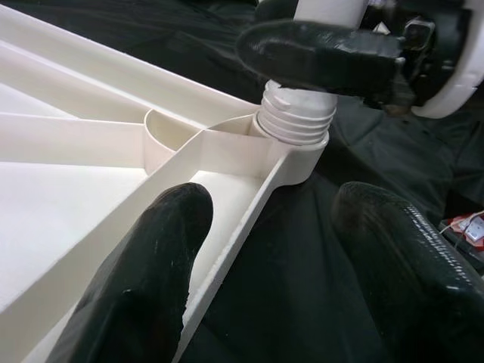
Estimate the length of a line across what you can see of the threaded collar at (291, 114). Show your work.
Real size ~ 4.6 cm
Edge pixels: (260, 107), (330, 123)
Size in pixels = sqrt((330 - 260)**2 + (123 - 107)**2) = 72 px
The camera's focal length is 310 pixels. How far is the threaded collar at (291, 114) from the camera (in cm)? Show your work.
Distance from the camera = focal length * real size / size in pixels = 310 * 4.6 / 72 = 19.8 cm
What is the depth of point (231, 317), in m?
0.147
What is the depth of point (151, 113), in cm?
19.8
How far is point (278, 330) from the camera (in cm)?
15.0
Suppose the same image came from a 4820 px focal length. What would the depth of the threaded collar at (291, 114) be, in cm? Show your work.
Distance from the camera = focal length * real size / size in pixels = 4820 * 4.6 / 72 = 307.9 cm
